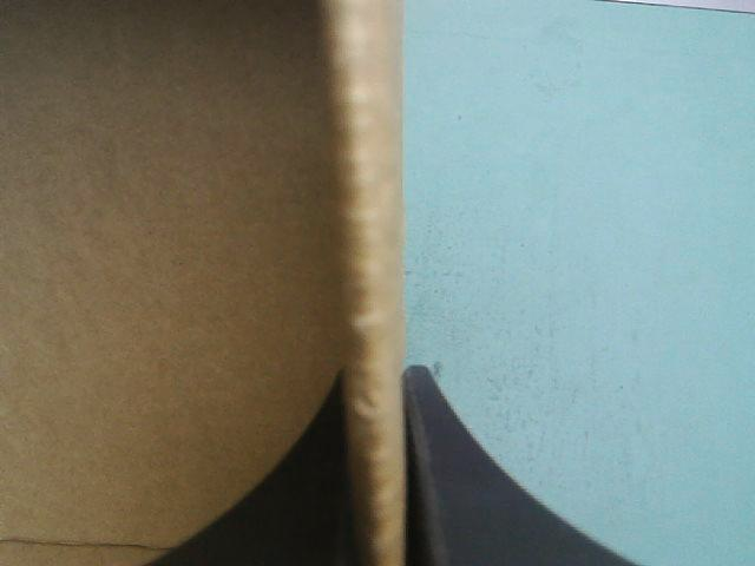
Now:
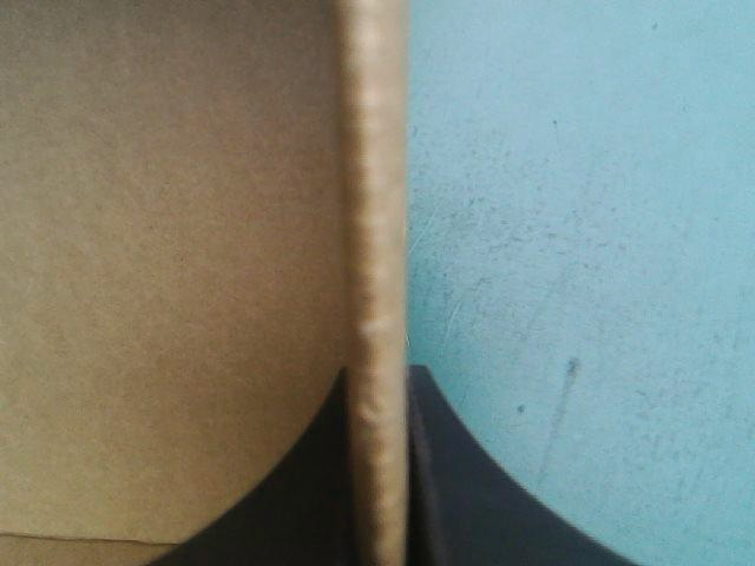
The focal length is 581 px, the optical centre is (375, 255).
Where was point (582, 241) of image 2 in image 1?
[429, 274]
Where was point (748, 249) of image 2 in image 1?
[546, 263]
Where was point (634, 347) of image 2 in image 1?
[479, 346]
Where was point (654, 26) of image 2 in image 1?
[456, 120]
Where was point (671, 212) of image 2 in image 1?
[489, 245]
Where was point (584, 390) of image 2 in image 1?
[448, 385]
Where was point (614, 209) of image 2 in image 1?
[448, 248]
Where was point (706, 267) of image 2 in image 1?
[519, 279]
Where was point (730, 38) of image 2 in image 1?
[509, 122]
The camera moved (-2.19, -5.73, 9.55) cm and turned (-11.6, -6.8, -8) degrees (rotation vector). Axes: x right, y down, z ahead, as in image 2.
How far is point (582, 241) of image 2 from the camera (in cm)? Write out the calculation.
In image 1: (429, 274)
Lens distortion: small
Corrected for the turn = (429, 274) rotated by (11.6, 6.8, 8) degrees = (506, 167)
Parallax in x = 506 - 582 = -76 px
Pixels from centre = 506 - 375 = 131 px
Depth = (focal length * move right - pixels from centre * move ahead) / parallax = (581 * (-2.19) - 131 * 9.55) / (-76) = (-1272.39 - 1251.05) / (-76) = -2523.44 / (-76) = 33.2 cm
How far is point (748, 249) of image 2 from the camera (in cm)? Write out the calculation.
In image 1: (546, 263)
Lens distortion: small
Corrected for the turn = (546, 263) rotated by (11.6, 6.8, 8) degrees = (633, 172)
Parallax in x = 633 - 748 = -115 px
Pixels from centre = 633 - 375 = 258 px
Depth = (focal length * move right - pixels from centre * move ahead) / parallax = (581 * (-2.19) - 258 * 9.55) / (-115) = (-1272.39 - 2463.9) / (-115) = -3736.29 / (-115) = 32.5 cm
